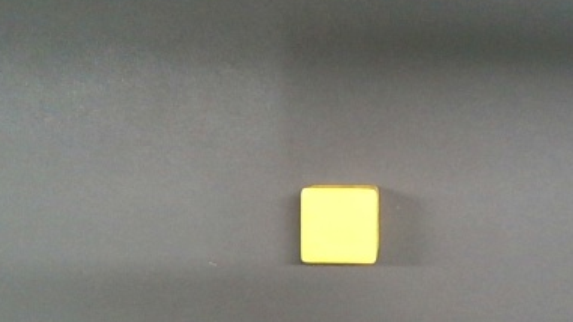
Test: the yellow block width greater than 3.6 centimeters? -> Yes.
